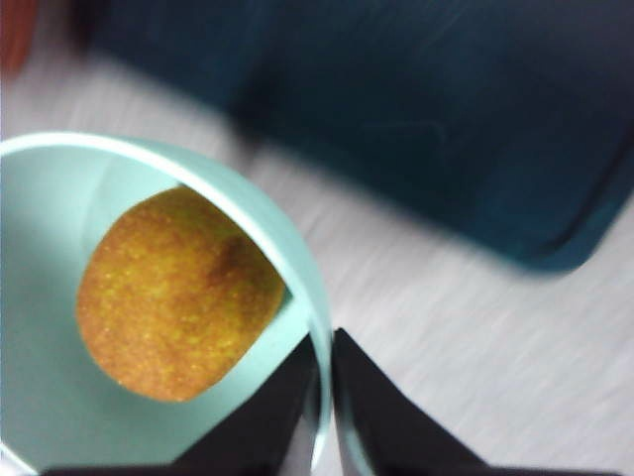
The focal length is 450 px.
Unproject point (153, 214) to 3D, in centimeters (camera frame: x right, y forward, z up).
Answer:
(-4.8, 12.6, 0.6)

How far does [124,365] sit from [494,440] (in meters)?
0.191

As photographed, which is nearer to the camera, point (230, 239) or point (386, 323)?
point (230, 239)

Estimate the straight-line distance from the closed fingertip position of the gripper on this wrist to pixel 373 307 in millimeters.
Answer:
107

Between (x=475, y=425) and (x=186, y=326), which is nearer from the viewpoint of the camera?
(x=186, y=326)

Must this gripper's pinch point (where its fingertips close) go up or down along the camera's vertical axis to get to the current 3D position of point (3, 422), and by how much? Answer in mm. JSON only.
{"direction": "down", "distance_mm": 24}

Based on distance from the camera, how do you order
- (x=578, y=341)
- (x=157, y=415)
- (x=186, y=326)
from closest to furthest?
(x=186, y=326) → (x=157, y=415) → (x=578, y=341)

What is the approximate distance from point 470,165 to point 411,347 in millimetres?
95

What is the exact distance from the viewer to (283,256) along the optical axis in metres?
0.094

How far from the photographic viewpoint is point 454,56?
0.191m

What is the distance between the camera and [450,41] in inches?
7.47

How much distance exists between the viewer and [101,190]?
0.138 m

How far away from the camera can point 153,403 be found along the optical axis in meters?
0.154

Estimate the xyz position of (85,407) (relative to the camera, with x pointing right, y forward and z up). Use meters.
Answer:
(-0.078, 0.146, -0.056)

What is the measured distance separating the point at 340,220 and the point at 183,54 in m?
0.107

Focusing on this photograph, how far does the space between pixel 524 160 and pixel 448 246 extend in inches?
1.99

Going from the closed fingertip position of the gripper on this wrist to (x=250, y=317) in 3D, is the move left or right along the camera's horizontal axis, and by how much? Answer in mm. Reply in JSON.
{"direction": "left", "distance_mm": 23}

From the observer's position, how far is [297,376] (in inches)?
3.71

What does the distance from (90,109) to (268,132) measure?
9.5 cm

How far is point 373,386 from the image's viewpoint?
0.293ft

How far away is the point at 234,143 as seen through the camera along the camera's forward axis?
0.218 metres

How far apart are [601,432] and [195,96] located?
0.846ft

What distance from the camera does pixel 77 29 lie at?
21.7cm

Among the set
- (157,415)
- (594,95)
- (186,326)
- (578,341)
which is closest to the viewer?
(186,326)

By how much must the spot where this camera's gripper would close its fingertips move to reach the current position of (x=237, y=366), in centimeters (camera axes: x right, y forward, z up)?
(-3.3, 4.1, -1.8)

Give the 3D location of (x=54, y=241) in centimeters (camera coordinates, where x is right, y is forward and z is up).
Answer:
(-8.3, 13.8, -0.1)
